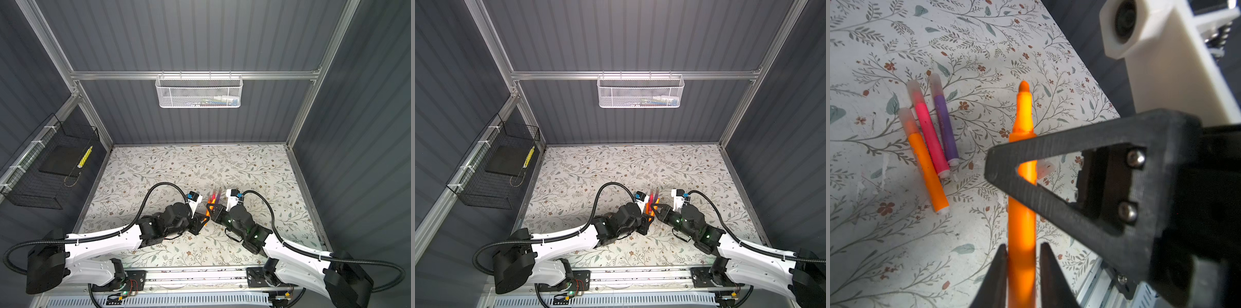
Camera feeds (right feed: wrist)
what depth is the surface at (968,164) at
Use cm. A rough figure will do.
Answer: approx. 24 cm
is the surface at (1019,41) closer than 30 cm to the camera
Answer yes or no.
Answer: no
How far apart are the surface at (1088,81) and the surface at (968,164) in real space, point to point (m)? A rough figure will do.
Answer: approx. 0.41 m
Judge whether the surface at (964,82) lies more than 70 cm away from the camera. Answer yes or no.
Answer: no
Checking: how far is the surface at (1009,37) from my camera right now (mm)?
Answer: approx. 386 mm
